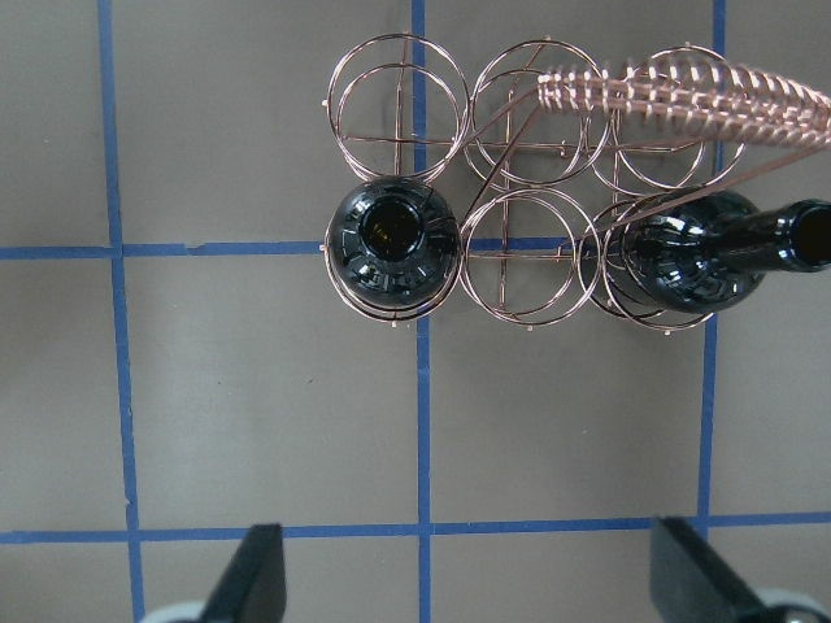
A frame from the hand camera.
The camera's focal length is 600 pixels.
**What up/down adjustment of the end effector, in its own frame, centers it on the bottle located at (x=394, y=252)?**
It's 75 millimetres up in the gripper's frame.

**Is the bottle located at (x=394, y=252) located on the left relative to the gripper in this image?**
Yep.

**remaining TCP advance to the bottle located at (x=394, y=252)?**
Something like 78 millimetres.

